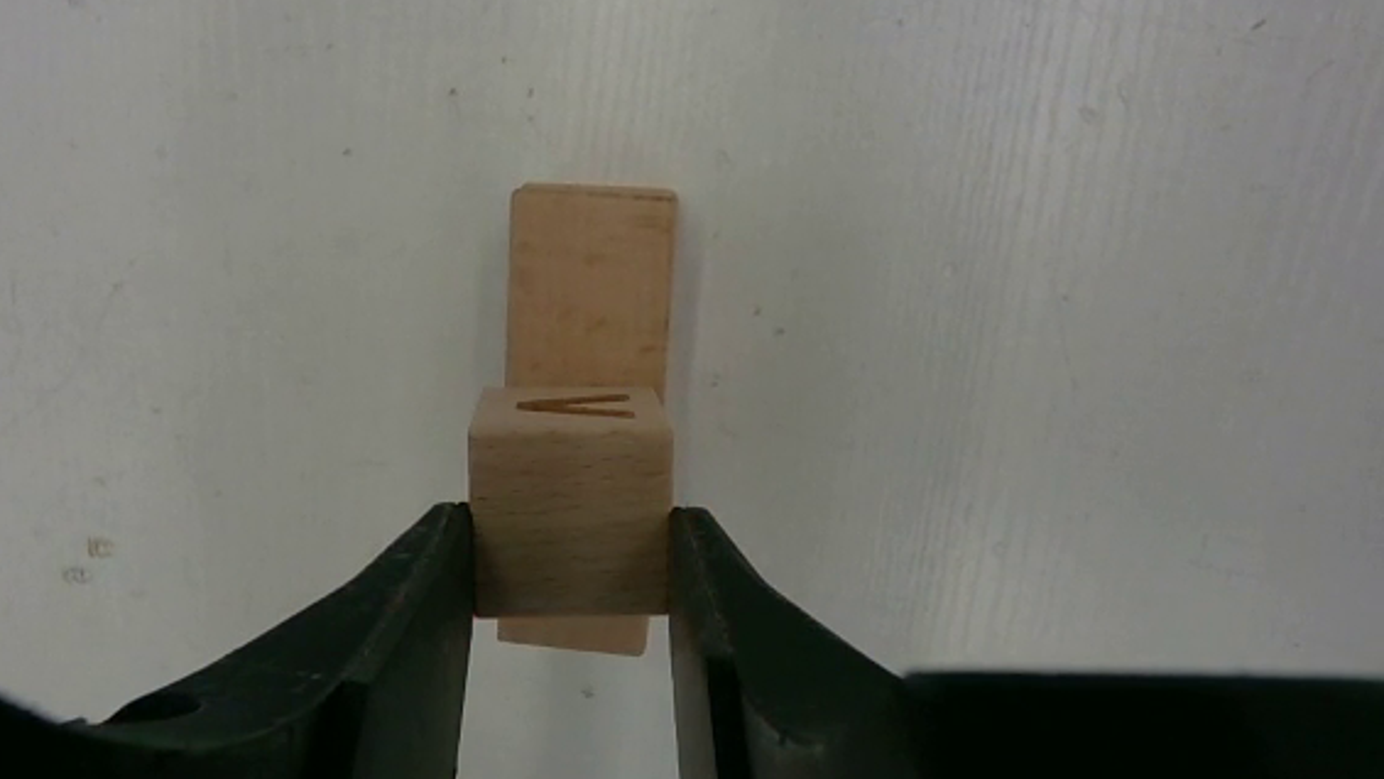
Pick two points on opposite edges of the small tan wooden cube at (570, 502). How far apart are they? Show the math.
Actual size ≈ 3.0 cm
Opposite edges: (471, 502), (669, 502)
Size in the image = 669 - 471 = 198 px
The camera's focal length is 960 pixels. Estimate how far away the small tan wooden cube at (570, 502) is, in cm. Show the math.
Depth = focal length * actual size / size in the image = 960 * 3.0 / 198 = 14.5 cm
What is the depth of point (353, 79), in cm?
20.9
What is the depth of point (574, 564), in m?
0.148
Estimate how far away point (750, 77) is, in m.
0.202
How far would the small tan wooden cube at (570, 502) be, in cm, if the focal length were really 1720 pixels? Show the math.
Depth = focal length * actual size / size in the image = 1720 * 3.0 / 198 = 26.1 cm
